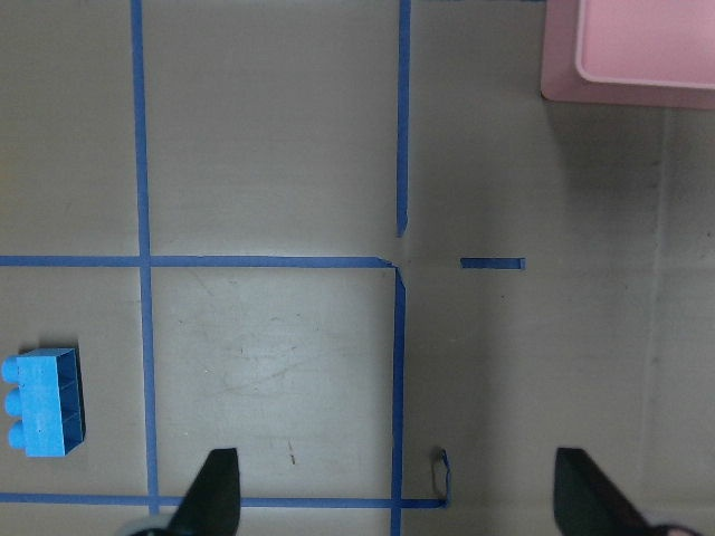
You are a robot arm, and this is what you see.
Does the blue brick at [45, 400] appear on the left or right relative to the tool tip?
Left
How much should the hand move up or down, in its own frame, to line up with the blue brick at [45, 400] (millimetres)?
95 millimeters down
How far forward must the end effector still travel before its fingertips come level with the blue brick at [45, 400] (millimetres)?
About 297 millimeters
